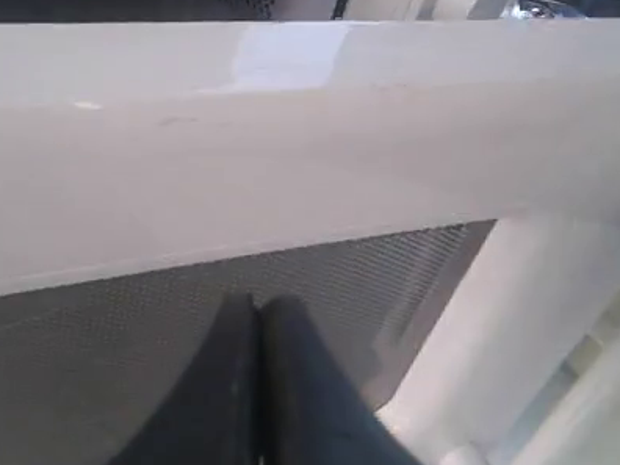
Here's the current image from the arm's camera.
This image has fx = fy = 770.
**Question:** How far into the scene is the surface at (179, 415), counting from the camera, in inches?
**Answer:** 3.3 in.

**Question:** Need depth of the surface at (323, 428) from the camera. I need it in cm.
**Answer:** 8.3 cm.

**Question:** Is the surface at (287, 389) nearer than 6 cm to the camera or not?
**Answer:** No.

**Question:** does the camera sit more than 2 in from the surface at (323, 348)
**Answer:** Yes.

